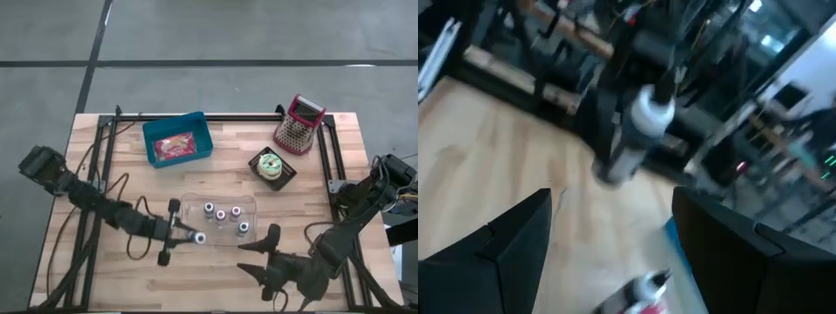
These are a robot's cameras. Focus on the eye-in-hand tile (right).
What is the fingertip distance to the held bottle @ (633,135)? Roughly is fine.
Answer:
4 inches
